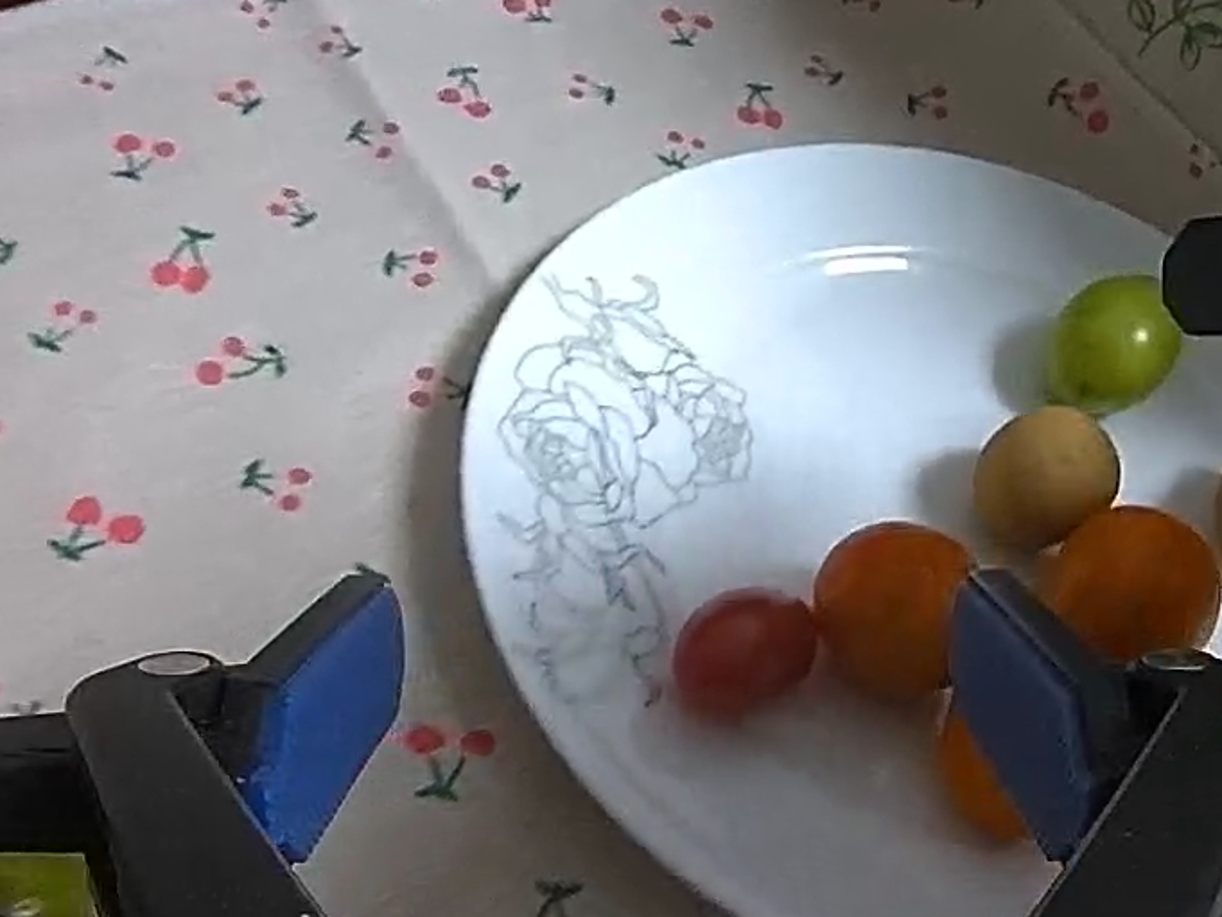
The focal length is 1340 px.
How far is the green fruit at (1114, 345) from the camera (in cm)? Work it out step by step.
True size ≈ 2.9 cm
Opposite edges: (1114, 277), (1114, 410)
Apparent size = 410 − 277 = 133 px
Distance from the camera = focal length × true size ÷ apparent size = 1340 × 2.9 ÷ 133 = 29.2 cm
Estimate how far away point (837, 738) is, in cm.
22.1
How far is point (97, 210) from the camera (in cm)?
27.7
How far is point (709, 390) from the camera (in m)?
0.28
